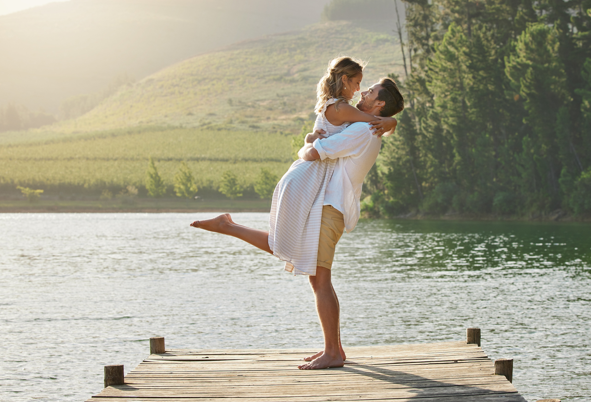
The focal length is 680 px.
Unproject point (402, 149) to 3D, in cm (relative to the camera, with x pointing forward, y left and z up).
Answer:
(6605, -1046, 501)

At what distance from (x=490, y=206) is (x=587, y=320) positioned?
47086 millimetres

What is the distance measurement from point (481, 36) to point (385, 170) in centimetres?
1921

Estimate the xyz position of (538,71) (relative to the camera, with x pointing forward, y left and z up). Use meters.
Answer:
(53.59, -19.49, 10.37)

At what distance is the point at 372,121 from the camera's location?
5.60m

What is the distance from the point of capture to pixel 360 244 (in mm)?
36763

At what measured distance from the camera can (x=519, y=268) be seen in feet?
78.0

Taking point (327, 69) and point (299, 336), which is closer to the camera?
point (327, 69)

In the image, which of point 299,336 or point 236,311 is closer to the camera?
point 299,336

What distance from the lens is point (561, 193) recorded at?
2140 inches

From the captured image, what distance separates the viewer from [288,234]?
5.67 meters

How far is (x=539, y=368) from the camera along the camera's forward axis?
34.3 feet

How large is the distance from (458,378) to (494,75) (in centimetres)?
5815

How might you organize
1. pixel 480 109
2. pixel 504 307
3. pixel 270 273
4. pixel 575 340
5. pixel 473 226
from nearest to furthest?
pixel 575 340, pixel 504 307, pixel 270 273, pixel 473 226, pixel 480 109

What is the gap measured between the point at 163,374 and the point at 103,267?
2262cm

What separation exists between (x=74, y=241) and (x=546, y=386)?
126 ft

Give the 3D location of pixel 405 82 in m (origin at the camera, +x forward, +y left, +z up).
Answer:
(68.54, -11.17, 12.04)

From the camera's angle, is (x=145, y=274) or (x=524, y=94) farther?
(x=524, y=94)

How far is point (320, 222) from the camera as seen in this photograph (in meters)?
5.60

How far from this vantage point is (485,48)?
59.7m

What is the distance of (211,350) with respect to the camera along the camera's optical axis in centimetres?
707

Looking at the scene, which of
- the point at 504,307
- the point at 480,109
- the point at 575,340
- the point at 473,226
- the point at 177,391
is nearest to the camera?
the point at 177,391

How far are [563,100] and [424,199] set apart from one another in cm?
1605
